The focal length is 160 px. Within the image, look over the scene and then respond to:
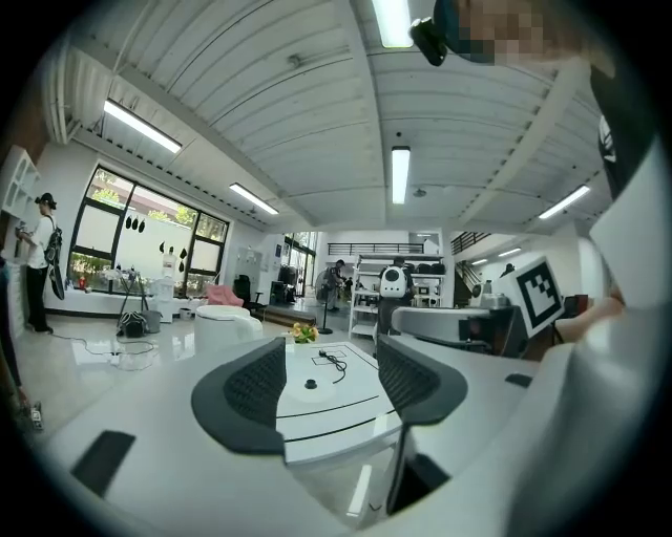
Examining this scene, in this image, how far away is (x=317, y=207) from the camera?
350.6cm

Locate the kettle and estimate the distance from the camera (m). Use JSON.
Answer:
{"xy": [226, 326], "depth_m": 0.283}

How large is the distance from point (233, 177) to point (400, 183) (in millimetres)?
2821

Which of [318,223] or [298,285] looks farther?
[298,285]

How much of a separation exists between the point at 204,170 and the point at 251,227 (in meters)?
2.273

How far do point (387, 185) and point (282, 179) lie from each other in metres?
1.817

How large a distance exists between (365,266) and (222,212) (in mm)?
3852

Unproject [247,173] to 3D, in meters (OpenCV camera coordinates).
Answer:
(-1.393, -1.453, 2.156)

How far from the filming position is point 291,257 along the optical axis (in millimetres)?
4898

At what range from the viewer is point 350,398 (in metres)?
0.373

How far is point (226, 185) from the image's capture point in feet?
8.617

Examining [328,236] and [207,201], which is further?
[328,236]

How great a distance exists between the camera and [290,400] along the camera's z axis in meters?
0.334

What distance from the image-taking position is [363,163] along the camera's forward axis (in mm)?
2033

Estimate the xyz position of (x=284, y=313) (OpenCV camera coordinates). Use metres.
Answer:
(-1.233, 1.209, 3.703)

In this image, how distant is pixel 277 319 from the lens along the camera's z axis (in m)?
3.646

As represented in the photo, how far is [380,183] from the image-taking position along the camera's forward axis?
221.5cm

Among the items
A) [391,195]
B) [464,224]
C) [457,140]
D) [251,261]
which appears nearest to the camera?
[457,140]
